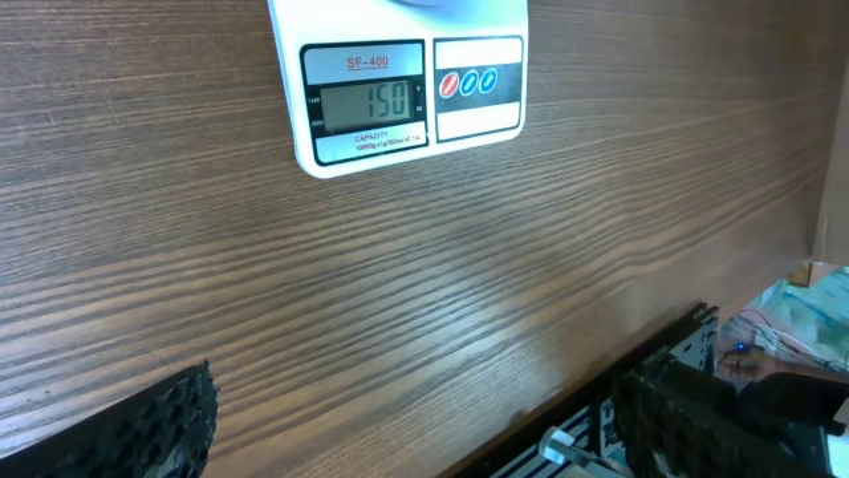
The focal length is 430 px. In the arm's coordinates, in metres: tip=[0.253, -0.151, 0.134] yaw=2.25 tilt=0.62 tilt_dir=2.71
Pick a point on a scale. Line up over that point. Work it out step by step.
Scale: at (405, 71)
Where the gripper would land: (266, 256)
Offset right in the image: about 0.070 m
Offset up in the image: about 0.094 m
Image right, in the arm's axes = (cos(yaw), sin(yaw)) = (cos(2.25), sin(2.25)) = (-0.628, 0.778)
Image up, in the arm's axes = (-sin(yaw), cos(yaw)) = (-0.778, -0.628)
Move = offset right * image right + offset up * image up = 0.070 * (-0.628, 0.778) + 0.094 * (-0.778, -0.628) = (-0.117, -0.005) m
Target = tip + move = (0.253, -0.151) + (-0.117, -0.005) = (0.136, -0.156) m
Distance to move = sqrt((-0.117)^2 + (-0.005)^2) = 0.117 m
Lined up to begin with (within 0.02 m)? 0.117 >= 0.02, so no
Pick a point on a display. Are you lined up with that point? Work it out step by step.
Display: at (373, 104)
Where the gripper would land: (266, 256)
Offset right in the image: about 0.052 m
Offset up in the image: about 0.077 m
Image right, in the arm's axes = (cos(yaw), sin(yaw)) = (cos(2.25), sin(2.25)) = (-0.628, 0.778)
Image up, in the arm's axes = (-sin(yaw), cos(yaw)) = (-0.778, -0.628)
Move = offset right * image right + offset up * image up = 0.052 * (-0.628, 0.778) + 0.077 * (-0.778, -0.628) = (-0.093, -0.008) m
Target = tip + move = (0.253, -0.151) + (-0.093, -0.008) = (0.160, -0.159) m
Distance to move = sqrt((-0.093)^2 + (-0.008)^2) = 0.093 m
Lined up (within 0.02 m)? 0.093 >= 0.02, so no
